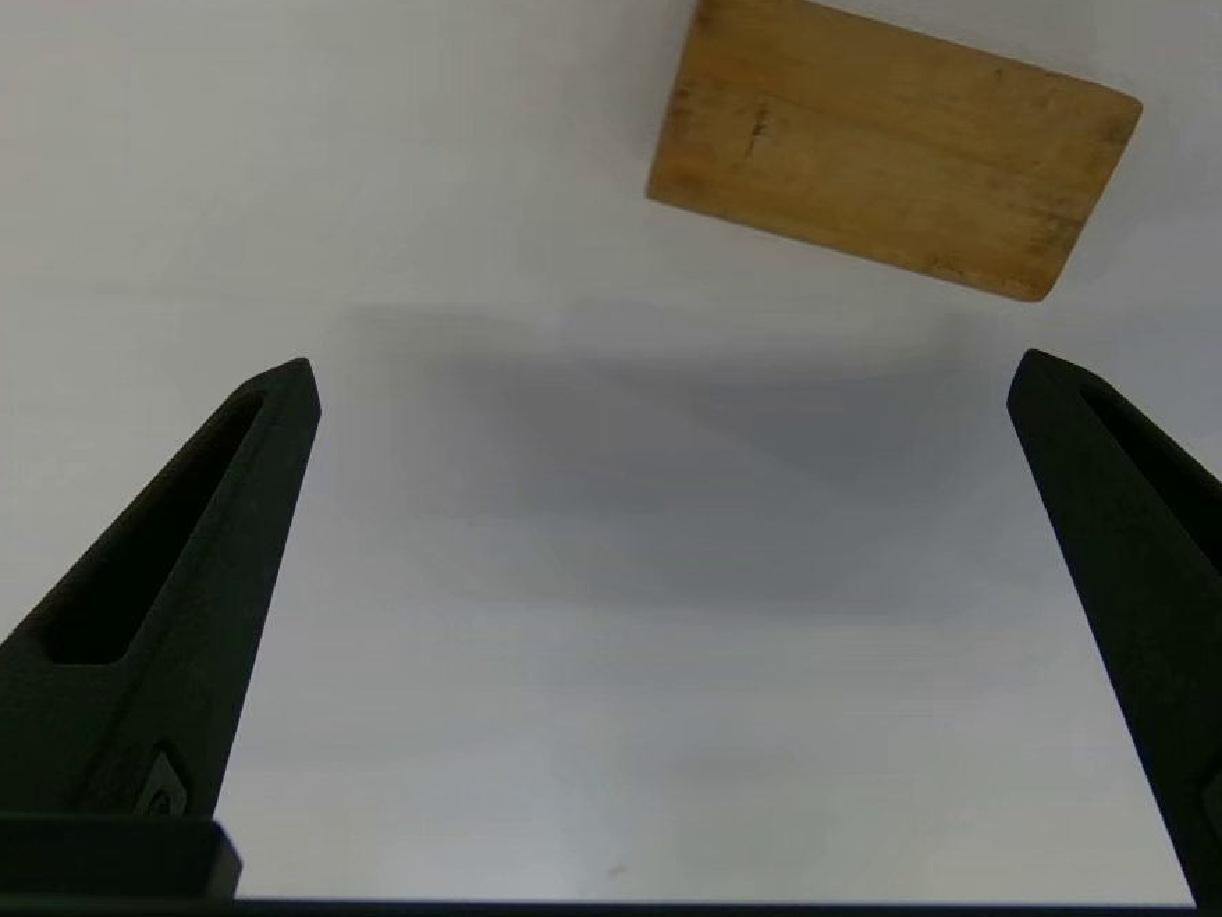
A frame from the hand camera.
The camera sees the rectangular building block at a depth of 13.4 centimeters.
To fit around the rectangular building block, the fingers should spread 3.3 centimeters.
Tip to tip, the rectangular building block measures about 6.6 centimeters.
